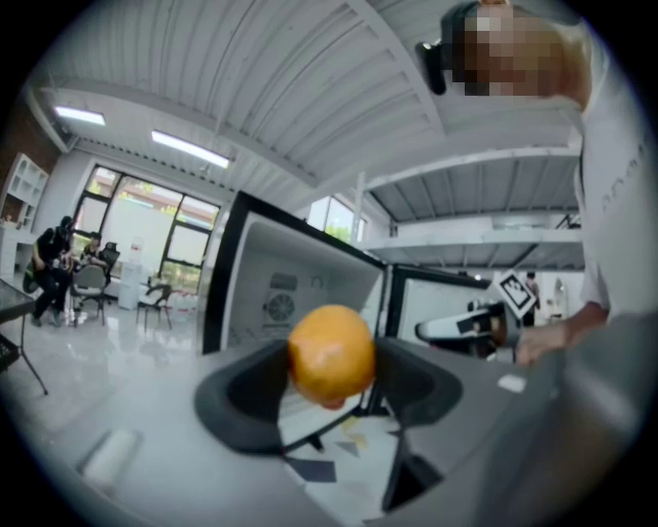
camera depth of pixel column 210, row 190: 267 cm.
Euclidean pixel column 385, row 269–pixel column 353, row 168: 195 cm.
distance camera to pixel column 259, row 265: 38 cm.
depth to pixel column 353, row 168: 188 cm.
